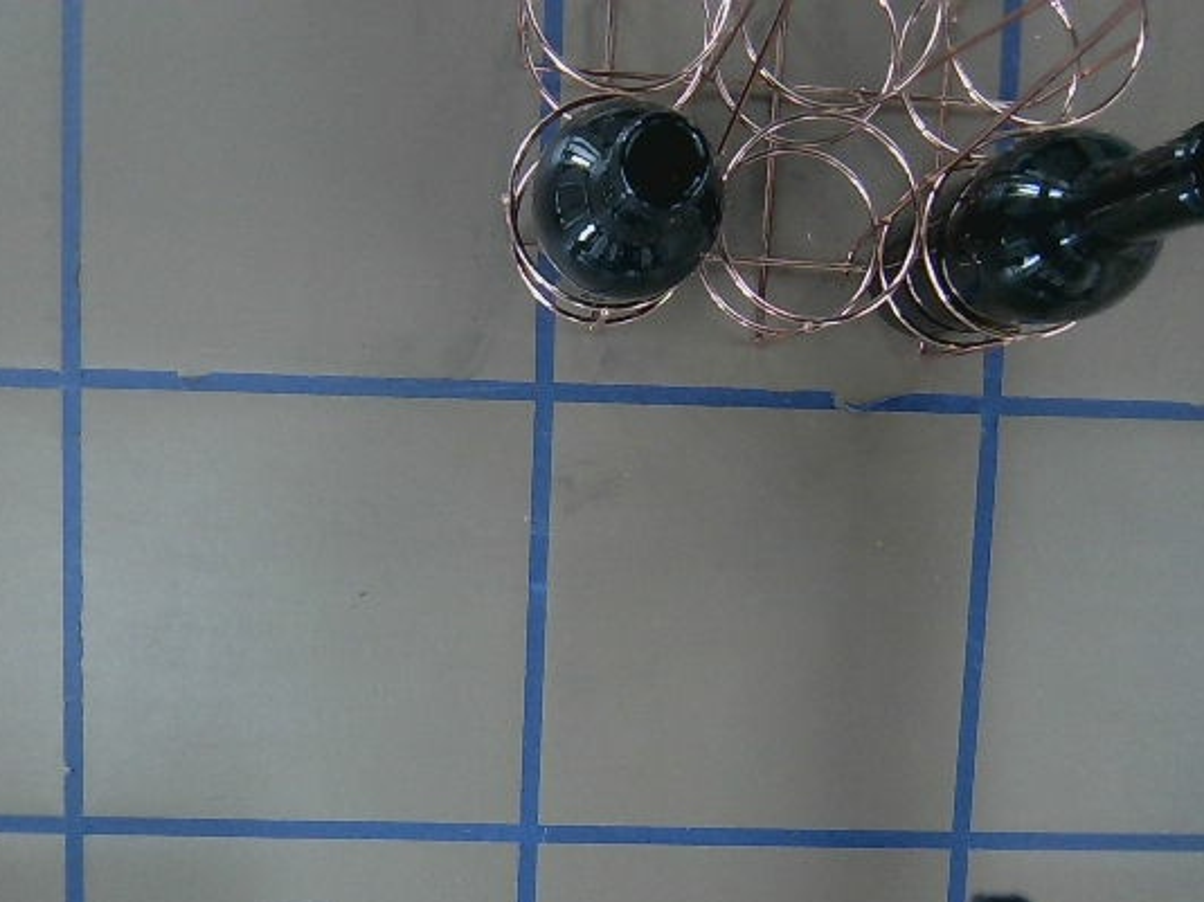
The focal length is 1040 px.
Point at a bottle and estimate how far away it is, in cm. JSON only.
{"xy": [629, 181], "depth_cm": 28.9}
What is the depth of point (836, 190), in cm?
53.7
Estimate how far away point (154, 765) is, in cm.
55.6
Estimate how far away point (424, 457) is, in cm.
54.4
